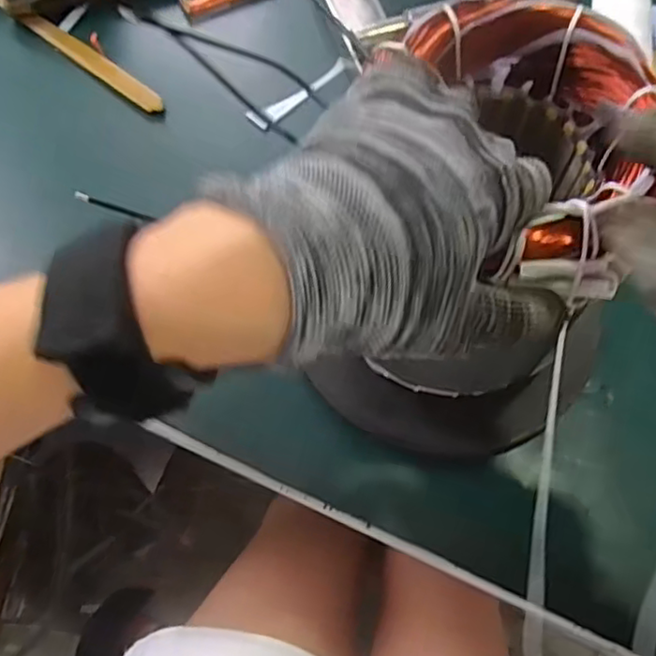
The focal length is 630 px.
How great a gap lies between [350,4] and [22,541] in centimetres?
97.9

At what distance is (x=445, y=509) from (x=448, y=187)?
0.244 meters

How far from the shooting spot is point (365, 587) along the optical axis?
0.556 m

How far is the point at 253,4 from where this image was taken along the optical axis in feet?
1.850

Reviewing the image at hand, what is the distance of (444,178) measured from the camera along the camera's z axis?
198 mm

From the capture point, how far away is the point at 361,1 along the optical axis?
0.529m

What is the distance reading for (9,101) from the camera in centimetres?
54.8

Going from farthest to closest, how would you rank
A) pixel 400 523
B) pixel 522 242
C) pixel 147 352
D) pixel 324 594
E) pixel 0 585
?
1. pixel 0 585
2. pixel 324 594
3. pixel 400 523
4. pixel 522 242
5. pixel 147 352

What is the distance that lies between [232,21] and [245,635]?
0.506m

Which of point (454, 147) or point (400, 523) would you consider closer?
point (454, 147)

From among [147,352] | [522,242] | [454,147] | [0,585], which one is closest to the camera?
[147,352]

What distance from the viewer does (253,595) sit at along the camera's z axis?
0.542m

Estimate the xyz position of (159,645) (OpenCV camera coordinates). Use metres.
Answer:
(-0.138, 0.262, 0.490)

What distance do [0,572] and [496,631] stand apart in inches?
34.94

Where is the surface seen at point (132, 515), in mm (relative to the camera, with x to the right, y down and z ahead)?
(-334, 326, 1050)

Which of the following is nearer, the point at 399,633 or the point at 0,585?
the point at 399,633

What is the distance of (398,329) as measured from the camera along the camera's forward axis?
19.3cm

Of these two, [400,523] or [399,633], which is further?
[399,633]

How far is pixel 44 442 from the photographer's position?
1.117 meters

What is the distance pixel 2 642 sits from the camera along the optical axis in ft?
3.147

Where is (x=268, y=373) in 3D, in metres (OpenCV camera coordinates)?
(-0.035, 0.029, 0.373)

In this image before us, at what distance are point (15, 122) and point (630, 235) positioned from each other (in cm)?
50.8

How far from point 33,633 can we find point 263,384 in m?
0.872
